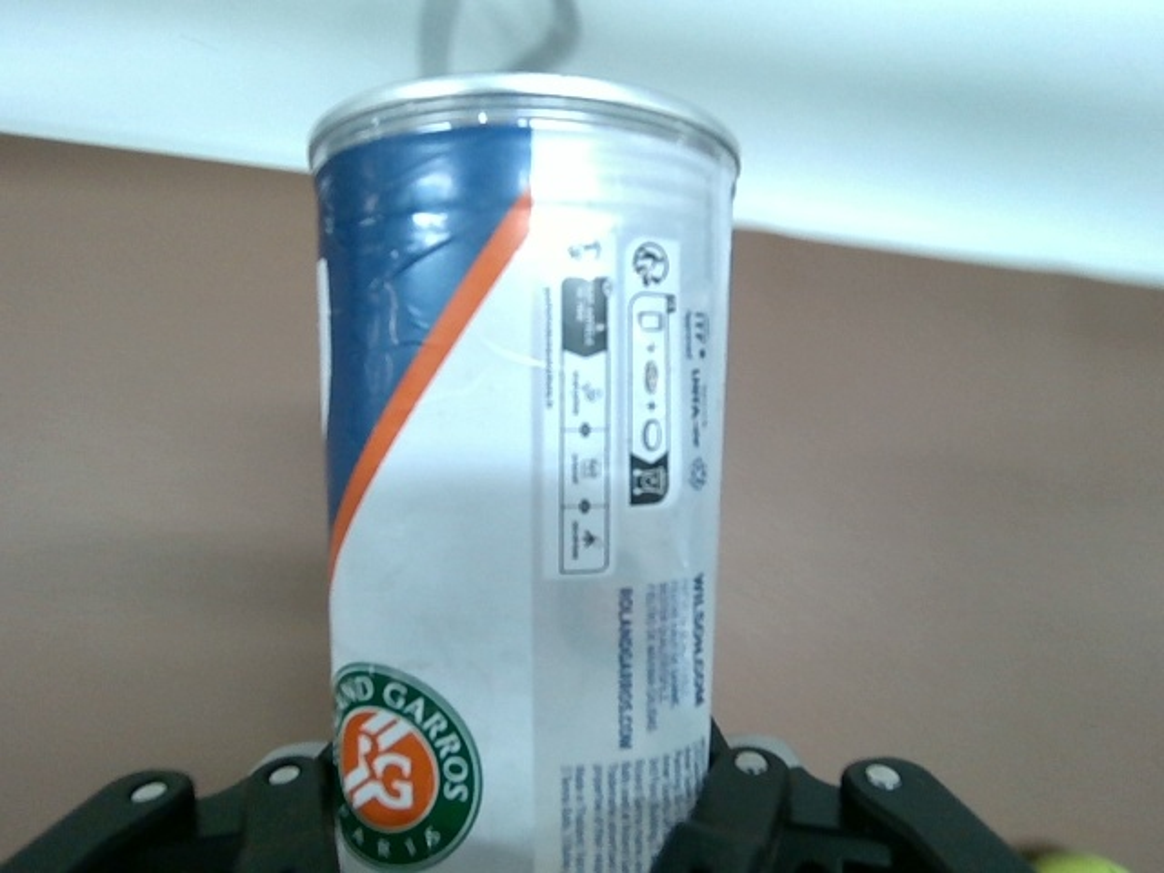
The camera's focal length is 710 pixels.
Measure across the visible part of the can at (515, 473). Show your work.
Actual size ≈ 6.3 cm
Edge pixels: (328, 473), (721, 473)
Apparent size = 721 - 328 = 393 px
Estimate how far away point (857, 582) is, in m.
0.39
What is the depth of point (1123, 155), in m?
0.44
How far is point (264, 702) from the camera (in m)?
0.36
